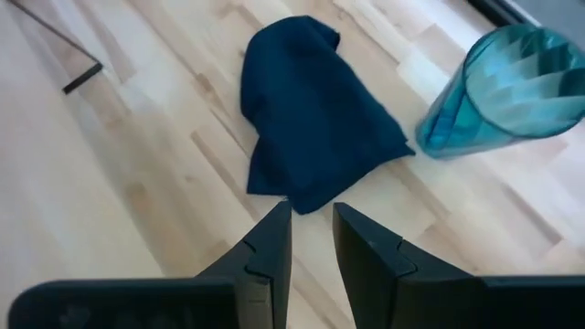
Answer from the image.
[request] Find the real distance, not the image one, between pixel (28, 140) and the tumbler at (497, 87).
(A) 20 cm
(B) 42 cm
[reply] (B) 42 cm
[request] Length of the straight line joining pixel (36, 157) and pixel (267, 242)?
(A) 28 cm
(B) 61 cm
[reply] (A) 28 cm
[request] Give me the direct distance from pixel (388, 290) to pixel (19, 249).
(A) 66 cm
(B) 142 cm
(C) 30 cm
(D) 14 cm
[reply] (C) 30 cm
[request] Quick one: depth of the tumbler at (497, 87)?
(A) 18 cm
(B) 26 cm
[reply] (B) 26 cm
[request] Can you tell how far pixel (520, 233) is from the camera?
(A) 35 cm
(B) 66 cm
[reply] (A) 35 cm
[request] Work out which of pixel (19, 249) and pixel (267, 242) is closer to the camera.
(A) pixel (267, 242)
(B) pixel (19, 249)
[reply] (A) pixel (267, 242)
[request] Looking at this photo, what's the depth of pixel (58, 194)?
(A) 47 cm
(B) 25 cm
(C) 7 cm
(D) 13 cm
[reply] (B) 25 cm
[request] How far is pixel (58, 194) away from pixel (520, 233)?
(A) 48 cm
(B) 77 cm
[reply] (A) 48 cm
